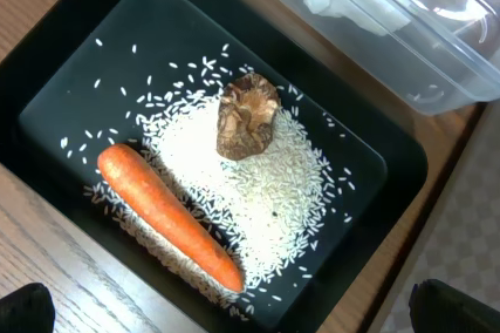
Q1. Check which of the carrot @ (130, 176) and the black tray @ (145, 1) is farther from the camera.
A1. black tray

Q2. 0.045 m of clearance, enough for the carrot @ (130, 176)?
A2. yes

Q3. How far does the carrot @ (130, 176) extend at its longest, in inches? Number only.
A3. 5.1

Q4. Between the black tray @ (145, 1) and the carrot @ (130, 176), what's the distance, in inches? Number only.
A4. 5.6

